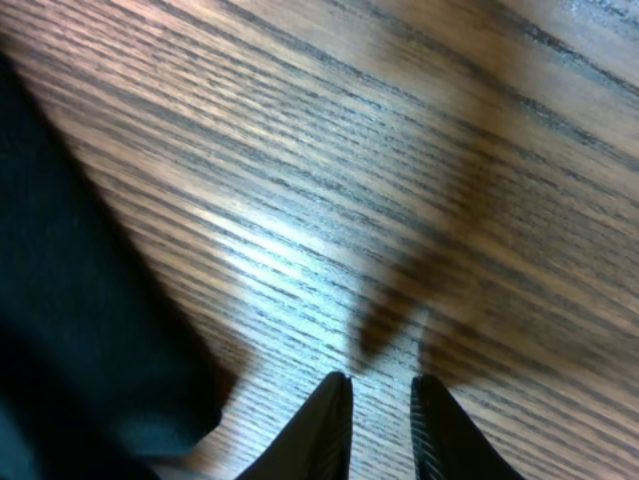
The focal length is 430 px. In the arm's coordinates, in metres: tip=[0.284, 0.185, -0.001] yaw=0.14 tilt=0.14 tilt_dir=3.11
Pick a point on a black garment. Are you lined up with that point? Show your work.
Black garment: at (85, 372)
Spot straight below the gripper: (383, 372)
Offset right in the image ≈ -0.076 m
Offset up in the image ≈ -0.005 m
Image right, in the arm's axes = (cos(yaw), sin(yaw)) = (cos(0.14), sin(0.14)) = (0.990, 0.140)
Image up, in the arm's axes = (-sin(yaw), cos(yaw)) = (-0.140, 0.990)
Move = offset right * image right + offset up * image up = -0.076 * (0.990, 0.140) + (-0.005) * (-0.140, 0.990) = (-0.075, -0.016) m
New position = tip + move = (0.284, 0.185) + (-0.075, -0.016) = (0.209, 0.169) m
Length of the move = sqrt((-0.075)^2 + (-0.016)^2) = 0.077 m
Lined up (within 0.02 m)? 0.077 >= 0.02, so no
